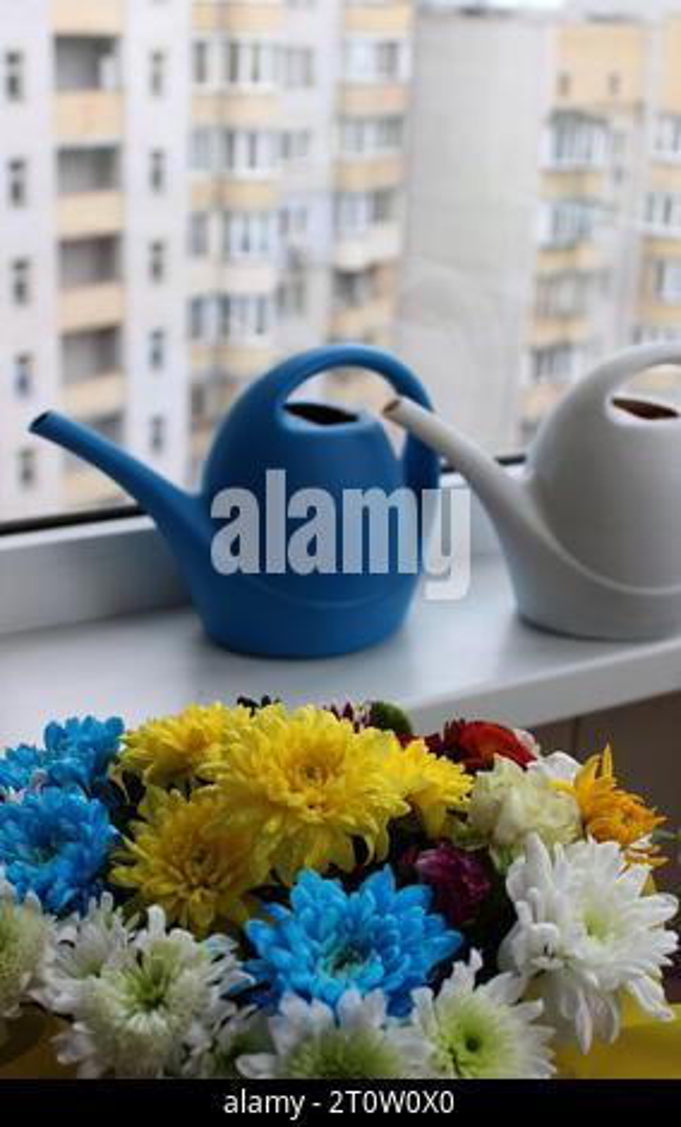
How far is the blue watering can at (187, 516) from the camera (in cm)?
115.1
